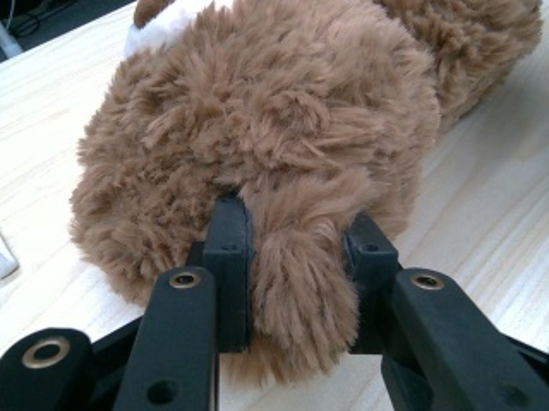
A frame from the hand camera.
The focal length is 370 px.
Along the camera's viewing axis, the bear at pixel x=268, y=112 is 92 mm out.
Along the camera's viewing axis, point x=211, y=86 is 95 mm out.
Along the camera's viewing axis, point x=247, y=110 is 93 mm out.
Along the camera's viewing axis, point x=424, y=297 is 68 mm out.
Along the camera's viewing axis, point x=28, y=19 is 1785 mm out.
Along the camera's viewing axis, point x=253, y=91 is 94 mm out.
